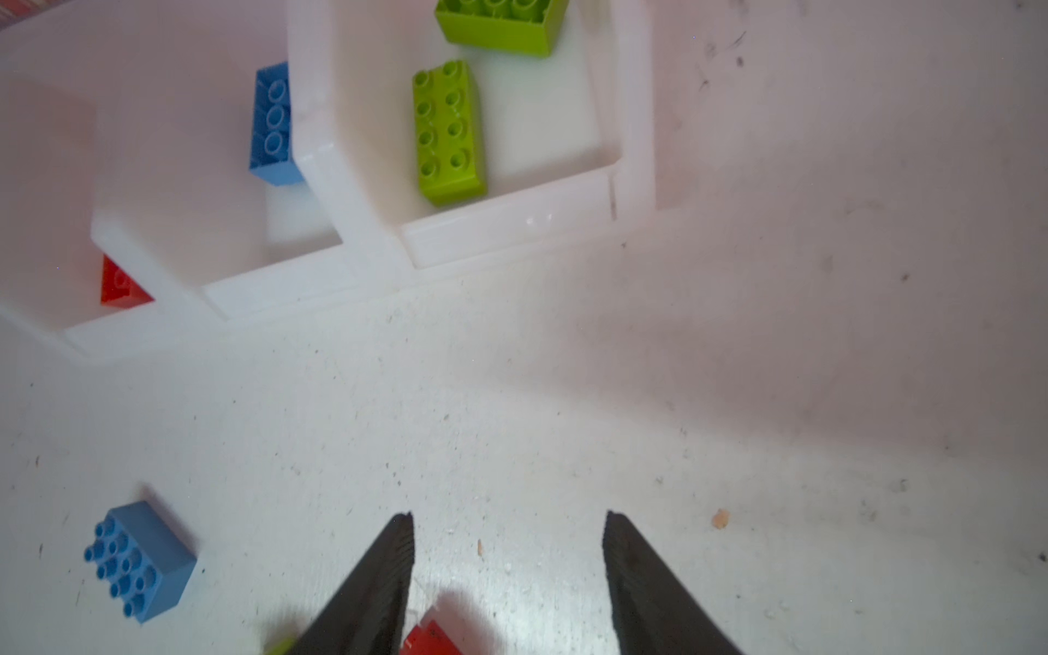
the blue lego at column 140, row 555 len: 2.7 inches
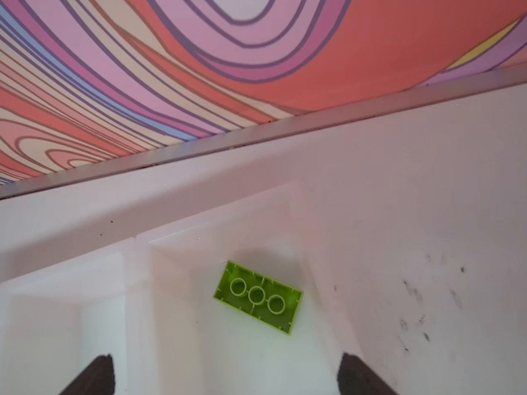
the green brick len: 2.4 inches
